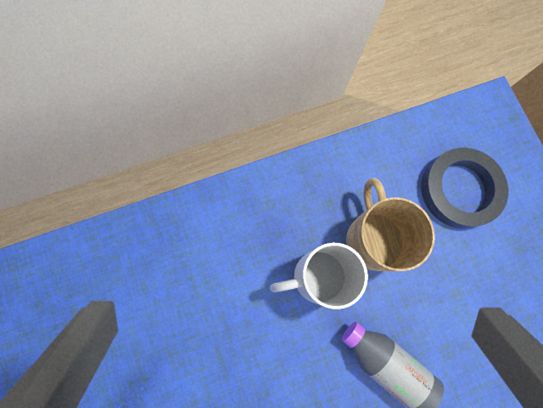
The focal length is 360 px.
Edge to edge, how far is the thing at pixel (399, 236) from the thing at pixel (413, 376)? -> 7.0 centimeters
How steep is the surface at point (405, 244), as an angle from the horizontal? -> 86°
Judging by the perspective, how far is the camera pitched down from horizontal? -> 78°
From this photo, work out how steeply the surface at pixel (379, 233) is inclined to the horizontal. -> 0°
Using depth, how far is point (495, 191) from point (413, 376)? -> 27.9 centimeters
